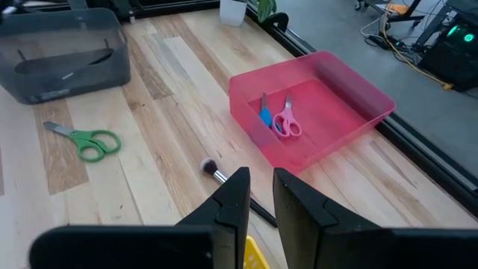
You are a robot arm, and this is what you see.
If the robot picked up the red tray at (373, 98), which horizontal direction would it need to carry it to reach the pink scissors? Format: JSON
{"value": "left"}

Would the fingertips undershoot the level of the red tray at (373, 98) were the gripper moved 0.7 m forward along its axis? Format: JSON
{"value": false}

